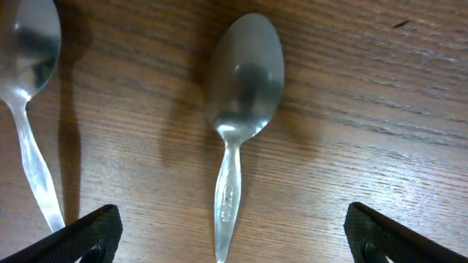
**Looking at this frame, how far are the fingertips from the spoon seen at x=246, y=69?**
Estimated at 5.7 centimetres.

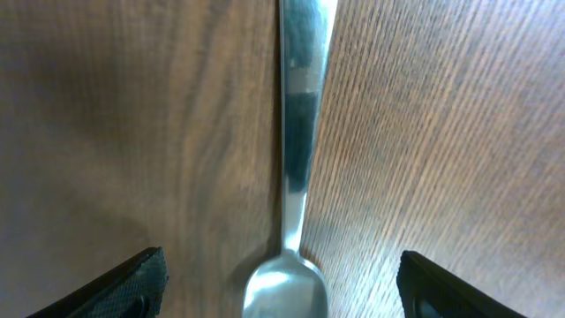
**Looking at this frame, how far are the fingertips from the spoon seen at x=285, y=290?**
Estimated at 5.2 centimetres.

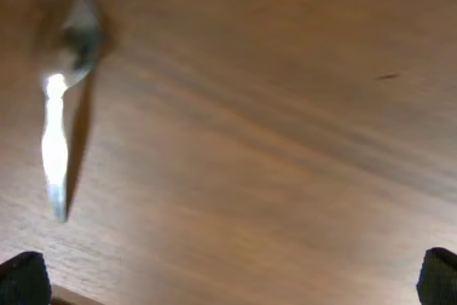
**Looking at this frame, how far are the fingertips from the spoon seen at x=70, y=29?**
Estimated at 13.5 centimetres.

